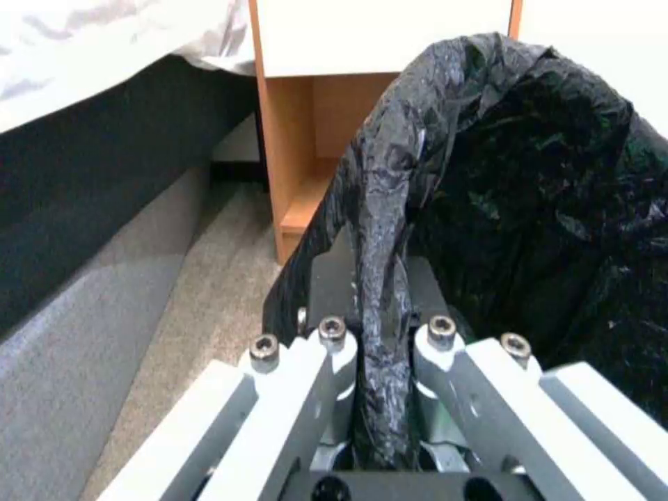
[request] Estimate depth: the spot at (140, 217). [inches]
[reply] Estimated at 20.0 inches.
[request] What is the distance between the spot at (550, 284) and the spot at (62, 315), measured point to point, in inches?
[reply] Looks like 17.1 inches.
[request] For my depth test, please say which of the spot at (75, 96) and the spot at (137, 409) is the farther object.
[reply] The spot at (137, 409) is further away.
